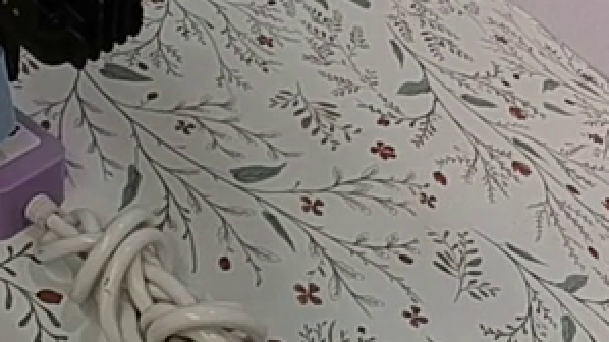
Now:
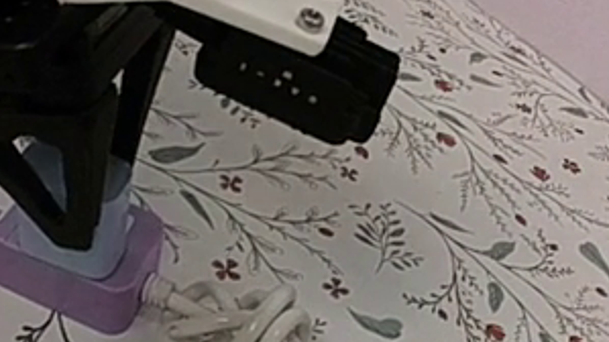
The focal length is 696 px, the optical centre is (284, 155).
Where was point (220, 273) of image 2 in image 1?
[303, 298]
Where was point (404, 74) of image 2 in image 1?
[477, 99]
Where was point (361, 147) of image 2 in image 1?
[438, 173]
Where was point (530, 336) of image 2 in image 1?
out of view
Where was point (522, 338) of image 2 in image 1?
out of view
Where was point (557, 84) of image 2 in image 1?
out of view
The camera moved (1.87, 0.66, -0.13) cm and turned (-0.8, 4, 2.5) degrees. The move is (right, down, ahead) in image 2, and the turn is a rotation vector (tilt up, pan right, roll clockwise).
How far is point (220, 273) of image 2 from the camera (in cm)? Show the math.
Match in image 1: (303, 298)
Lens distortion: small
With the camera's turn undone = (303, 298) rotated by (0.8, -4, -2.5) degrees = (260, 288)
Shift in x = 260 - 220 = 40 px
Pixels from centre = 260 - 284 = -24 px
Depth = (focal length * move right - pixels from centre * move ahead) / shift = (696 * 1.87 - (-24) * (-0.13)) / 40 = (1301.52 - 3.12) / 40 = 1298.4 / 40 = 32.5 cm
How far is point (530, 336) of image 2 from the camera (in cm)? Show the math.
Match in image 1: out of view, so can't triangulate
Estimated depth ~ 34.6 cm
